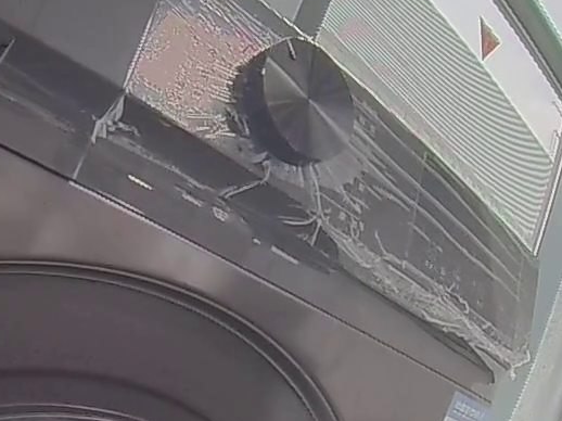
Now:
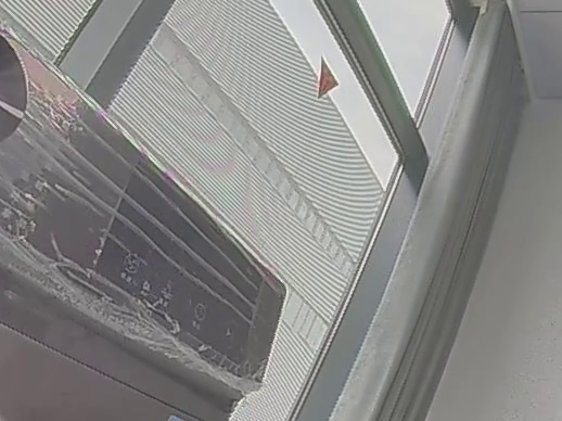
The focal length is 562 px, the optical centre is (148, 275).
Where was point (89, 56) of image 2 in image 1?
hidden
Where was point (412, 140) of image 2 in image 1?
out of view
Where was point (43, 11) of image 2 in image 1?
hidden
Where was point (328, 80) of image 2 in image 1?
[489, 40]
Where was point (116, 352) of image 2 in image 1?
[420, 335]
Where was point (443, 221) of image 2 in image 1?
out of view
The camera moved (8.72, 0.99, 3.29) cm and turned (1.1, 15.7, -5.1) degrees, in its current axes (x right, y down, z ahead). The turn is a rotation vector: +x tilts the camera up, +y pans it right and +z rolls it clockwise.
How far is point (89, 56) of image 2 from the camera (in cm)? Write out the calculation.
Match in image 1: hidden, so can't triangulate
Estimated depth ≈ 105.2 cm
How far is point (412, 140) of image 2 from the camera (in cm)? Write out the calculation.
Match in image 1: out of view, so can't triangulate
Estimated depth ≈ 211.3 cm
